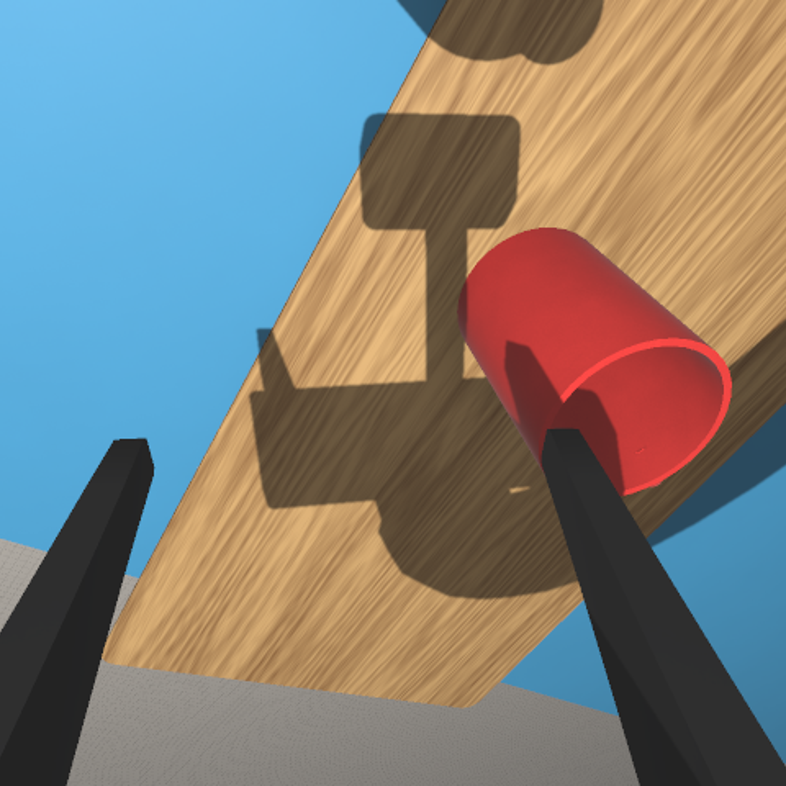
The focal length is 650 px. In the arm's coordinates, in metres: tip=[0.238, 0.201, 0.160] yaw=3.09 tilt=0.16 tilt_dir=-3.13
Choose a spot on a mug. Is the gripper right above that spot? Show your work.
Mug: pixel (575, 326)
Going straight down, the gripper lands at: (288, 214)
Gap right in the picture ≈ 0.092 m
Gap up in the picture ≈ -0.019 m
Picture right, in the arm's axes = (cos(yaw), sin(yaw)) = (cos(3.09), sin(3.09)) = (-0.999, 0.052)
Picture up, in the arm's axes = (-sin(yaw), cos(yaw)) = (-0.052, -0.999)
Move = gap right × picture right + gap up × picture up = 0.092 × (-0.999, 0.052) + (-0.019) × (-0.052, -0.999) = (-0.091, 0.024) m
Target = tip + move = (0.238, 0.201) + (-0.091, 0.024) = (0.147, 0.225) m
Distance to move = √((-0.091)² + 0.024²) = 0.094 m
Lined up (within 0.02 m)? 0.094 ≥ 0.02, so no
